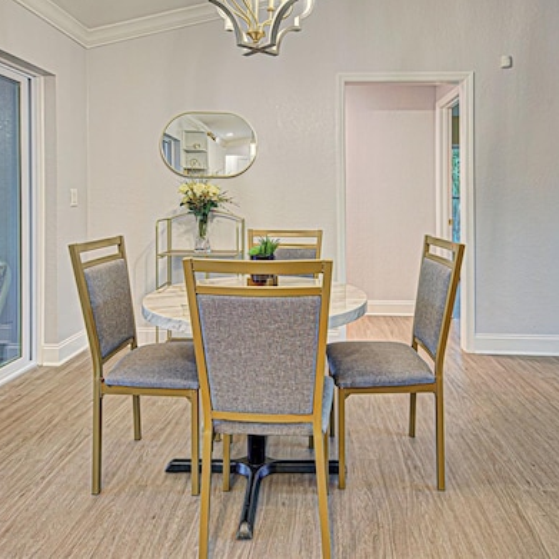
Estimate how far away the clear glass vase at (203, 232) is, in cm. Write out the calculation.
Edges: (202, 217), (202, 253)
True span ~ 26.8 cm
Apparent span = 253 - 217 = 36 px
Focal length ~ 590 px
Depth = focal length * true span / apparent span = 590 * 26.8 / 36 = 439.2 cm
